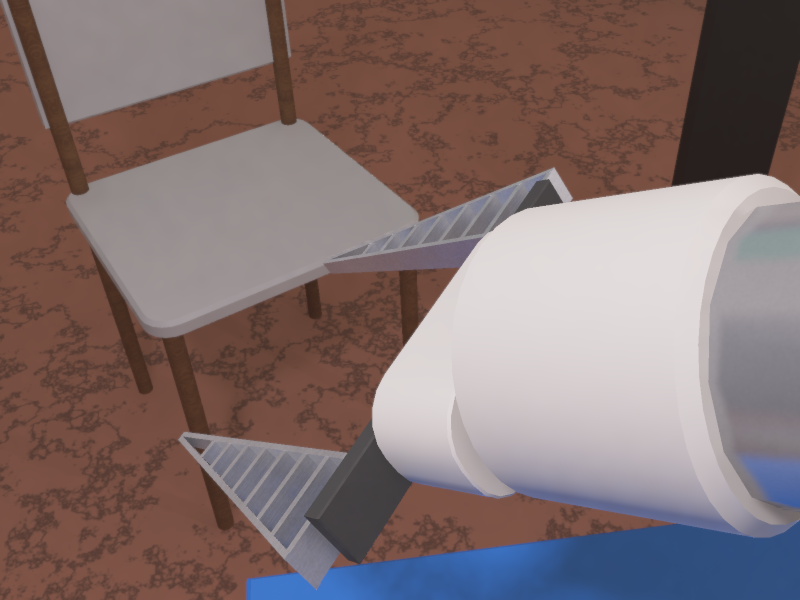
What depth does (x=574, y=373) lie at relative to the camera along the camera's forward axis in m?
0.17

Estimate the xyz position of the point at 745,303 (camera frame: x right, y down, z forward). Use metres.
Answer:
(0.060, 0.001, 0.149)

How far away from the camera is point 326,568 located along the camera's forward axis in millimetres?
214

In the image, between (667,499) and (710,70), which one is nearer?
(667,499)

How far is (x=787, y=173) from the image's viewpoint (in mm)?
2180

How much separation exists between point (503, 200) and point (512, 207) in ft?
0.04

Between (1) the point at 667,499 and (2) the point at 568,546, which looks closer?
(1) the point at 667,499

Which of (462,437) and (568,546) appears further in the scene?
(568,546)

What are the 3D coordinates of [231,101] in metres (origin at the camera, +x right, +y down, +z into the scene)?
(-0.515, -0.606, 2.612)

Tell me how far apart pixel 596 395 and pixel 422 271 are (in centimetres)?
176.8

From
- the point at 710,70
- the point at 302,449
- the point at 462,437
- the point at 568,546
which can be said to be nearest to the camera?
the point at 462,437

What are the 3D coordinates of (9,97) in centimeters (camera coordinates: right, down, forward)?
(-123.0, -63.8, 269.4)

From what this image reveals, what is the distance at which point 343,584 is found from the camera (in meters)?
0.34

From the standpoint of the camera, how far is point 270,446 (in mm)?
253

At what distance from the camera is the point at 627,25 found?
2.93m

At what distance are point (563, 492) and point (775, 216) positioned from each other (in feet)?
0.24

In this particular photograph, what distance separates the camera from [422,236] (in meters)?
0.31

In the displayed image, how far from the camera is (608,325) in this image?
0.532ft

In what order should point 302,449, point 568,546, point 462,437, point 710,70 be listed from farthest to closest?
point 710,70 > point 568,546 > point 302,449 > point 462,437

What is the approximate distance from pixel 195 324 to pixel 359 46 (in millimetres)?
1960

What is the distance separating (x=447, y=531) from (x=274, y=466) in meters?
1.21

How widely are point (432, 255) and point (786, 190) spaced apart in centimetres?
13.8

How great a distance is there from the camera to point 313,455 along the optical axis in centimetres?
23.5
